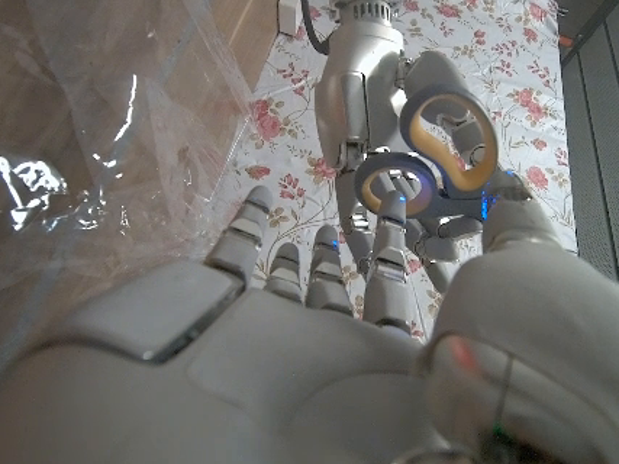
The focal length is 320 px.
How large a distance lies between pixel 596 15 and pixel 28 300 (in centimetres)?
252.1

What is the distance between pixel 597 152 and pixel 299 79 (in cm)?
163.5

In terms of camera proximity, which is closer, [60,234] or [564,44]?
[60,234]

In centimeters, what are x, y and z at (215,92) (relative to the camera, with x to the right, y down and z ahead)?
(-14.9, -21.6, 58.1)

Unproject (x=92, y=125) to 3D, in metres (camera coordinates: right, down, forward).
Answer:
(-0.196, -0.092, 0.347)

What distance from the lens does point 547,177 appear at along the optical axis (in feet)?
2.478

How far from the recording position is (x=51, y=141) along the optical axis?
0.309 meters

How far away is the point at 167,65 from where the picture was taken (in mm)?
439

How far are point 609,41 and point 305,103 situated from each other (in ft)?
6.242

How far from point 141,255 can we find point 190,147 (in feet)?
0.550

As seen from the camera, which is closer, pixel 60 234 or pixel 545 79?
pixel 60 234

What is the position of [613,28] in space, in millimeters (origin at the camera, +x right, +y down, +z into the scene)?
(1649, -1032, 1473)

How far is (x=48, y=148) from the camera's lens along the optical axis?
12.15 inches

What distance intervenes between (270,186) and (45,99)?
1.456ft

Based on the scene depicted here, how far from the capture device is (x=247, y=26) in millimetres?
666

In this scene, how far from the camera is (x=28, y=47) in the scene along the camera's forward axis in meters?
0.273

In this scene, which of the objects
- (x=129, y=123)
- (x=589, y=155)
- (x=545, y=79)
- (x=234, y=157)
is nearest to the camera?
(x=129, y=123)

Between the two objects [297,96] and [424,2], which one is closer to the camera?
[297,96]

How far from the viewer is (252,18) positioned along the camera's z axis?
0.683 metres

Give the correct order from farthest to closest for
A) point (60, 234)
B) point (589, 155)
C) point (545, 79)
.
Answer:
point (589, 155)
point (545, 79)
point (60, 234)

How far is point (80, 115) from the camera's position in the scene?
330 millimetres

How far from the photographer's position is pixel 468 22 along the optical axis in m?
0.922

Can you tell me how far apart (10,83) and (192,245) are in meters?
0.367
